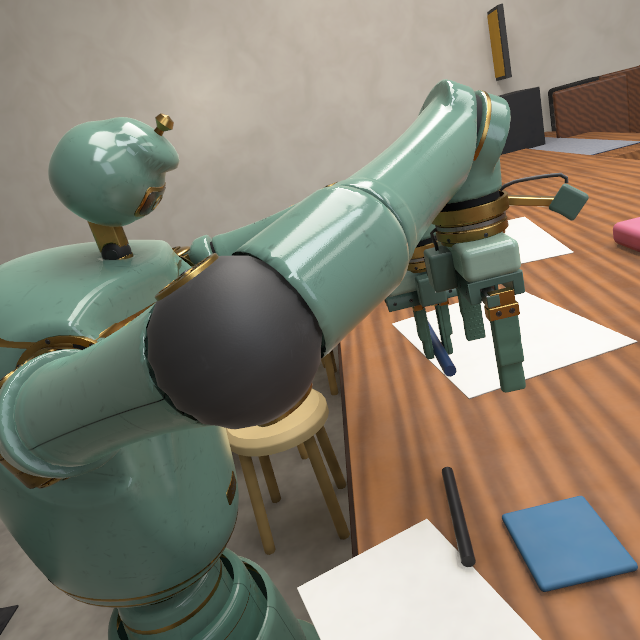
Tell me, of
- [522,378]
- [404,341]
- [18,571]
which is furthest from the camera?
[18,571]

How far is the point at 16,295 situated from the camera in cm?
56.0

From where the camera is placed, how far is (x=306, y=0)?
15.906 feet

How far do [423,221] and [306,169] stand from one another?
17.253 ft

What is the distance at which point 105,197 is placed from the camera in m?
0.587

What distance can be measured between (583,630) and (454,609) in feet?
0.385

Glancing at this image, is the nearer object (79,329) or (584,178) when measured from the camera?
(79,329)

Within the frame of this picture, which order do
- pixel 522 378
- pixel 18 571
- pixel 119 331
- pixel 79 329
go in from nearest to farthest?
pixel 119 331 → pixel 522 378 → pixel 79 329 → pixel 18 571

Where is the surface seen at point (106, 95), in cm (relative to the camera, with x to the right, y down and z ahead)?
(-210.1, -220.9, 513.6)

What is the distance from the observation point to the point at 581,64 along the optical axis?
5024 millimetres

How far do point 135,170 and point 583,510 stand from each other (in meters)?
0.643

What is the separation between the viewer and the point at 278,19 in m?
4.903

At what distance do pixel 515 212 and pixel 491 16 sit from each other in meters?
3.742

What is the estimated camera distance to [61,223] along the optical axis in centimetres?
557.3

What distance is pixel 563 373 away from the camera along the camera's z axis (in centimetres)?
88.5

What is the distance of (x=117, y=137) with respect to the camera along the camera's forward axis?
1.940ft

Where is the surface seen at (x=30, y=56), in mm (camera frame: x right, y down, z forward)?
(-2784, -2534, 5019)

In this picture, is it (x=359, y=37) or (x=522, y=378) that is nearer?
(x=522, y=378)

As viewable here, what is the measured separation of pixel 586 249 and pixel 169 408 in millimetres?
1418

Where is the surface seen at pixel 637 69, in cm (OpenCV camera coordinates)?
(258.0, -203.5, 424.1)

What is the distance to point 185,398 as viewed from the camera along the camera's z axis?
0.252 m

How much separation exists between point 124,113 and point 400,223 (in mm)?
5646

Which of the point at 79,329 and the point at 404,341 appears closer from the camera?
the point at 79,329
